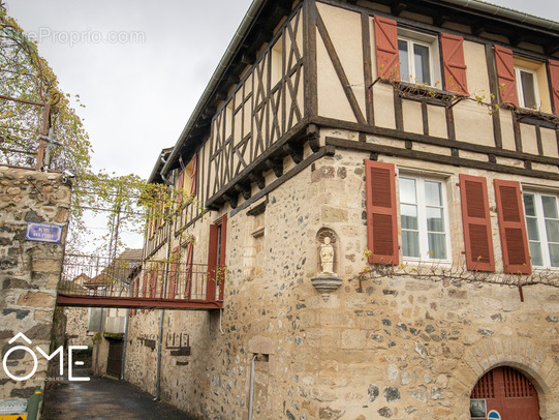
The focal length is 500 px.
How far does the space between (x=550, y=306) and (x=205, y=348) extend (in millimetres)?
6499

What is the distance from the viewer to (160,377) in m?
13.6

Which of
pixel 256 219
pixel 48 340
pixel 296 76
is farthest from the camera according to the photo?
pixel 256 219

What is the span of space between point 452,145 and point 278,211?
105 inches

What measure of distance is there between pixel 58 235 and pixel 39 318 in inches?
39.9

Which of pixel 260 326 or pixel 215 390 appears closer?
pixel 260 326

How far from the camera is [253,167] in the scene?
8.08 metres

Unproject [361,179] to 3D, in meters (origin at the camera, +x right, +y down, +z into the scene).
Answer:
(1.06, -0.39, 6.43)

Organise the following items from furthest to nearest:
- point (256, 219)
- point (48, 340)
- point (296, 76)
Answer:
point (256, 219)
point (296, 76)
point (48, 340)

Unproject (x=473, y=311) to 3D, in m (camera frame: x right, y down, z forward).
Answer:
(2.53, 1.33, 6.48)

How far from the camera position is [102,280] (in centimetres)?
916

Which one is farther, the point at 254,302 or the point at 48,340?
the point at 254,302

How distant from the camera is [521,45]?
8098 mm

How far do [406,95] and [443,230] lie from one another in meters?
1.92

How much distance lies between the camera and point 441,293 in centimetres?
637

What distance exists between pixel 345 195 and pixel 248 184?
294cm

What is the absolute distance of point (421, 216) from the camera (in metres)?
6.75

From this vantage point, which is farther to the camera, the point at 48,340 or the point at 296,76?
the point at 296,76

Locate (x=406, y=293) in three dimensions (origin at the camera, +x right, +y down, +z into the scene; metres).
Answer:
(1.58, 1.04, 6.20)

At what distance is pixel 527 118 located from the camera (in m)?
7.70

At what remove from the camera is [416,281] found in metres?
6.28

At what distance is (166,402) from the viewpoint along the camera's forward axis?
12575mm

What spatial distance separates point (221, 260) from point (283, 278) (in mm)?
3164
